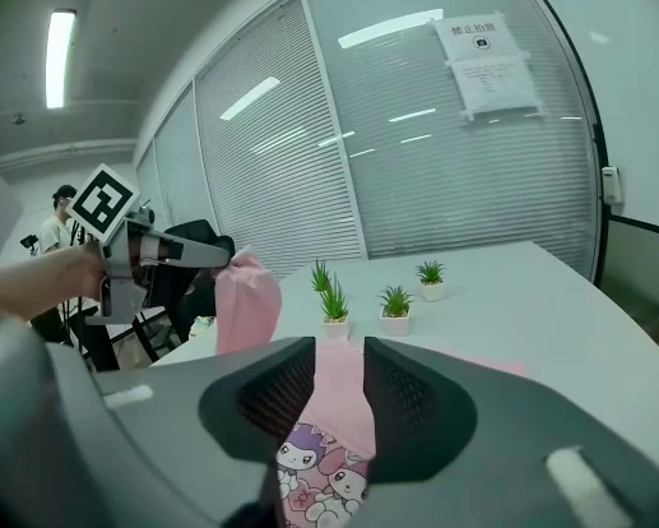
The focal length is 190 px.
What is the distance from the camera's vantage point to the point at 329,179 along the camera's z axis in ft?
2.768

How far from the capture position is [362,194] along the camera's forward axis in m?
0.808

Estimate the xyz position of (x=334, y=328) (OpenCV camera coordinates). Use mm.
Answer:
(9, 126, 369)

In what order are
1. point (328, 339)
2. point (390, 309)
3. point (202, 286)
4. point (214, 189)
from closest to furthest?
point (390, 309)
point (328, 339)
point (202, 286)
point (214, 189)

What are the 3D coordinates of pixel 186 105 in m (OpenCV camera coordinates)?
(-1.278, -1.339, 1.147)

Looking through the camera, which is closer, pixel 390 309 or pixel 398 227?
pixel 390 309

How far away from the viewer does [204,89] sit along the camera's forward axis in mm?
998

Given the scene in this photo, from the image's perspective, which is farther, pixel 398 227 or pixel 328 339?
pixel 398 227

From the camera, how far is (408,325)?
0.329 m

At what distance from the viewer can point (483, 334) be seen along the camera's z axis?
26.5cm

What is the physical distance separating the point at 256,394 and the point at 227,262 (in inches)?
8.09

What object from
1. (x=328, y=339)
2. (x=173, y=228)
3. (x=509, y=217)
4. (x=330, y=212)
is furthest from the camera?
(x=173, y=228)

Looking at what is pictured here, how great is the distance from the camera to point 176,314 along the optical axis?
1105mm

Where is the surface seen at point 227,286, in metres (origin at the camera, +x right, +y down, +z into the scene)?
(-0.132, 0.030, 0.236)

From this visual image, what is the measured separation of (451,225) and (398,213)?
0.746ft

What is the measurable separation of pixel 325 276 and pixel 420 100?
2.496 feet

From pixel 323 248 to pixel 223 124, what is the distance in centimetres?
107.7

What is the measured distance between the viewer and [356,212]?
83.2 cm

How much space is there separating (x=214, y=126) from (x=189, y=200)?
2.429 ft

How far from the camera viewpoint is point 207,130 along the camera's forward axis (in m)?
1.106

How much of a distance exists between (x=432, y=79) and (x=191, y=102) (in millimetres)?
1800

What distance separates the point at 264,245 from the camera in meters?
1.190

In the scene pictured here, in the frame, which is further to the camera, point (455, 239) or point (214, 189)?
point (214, 189)
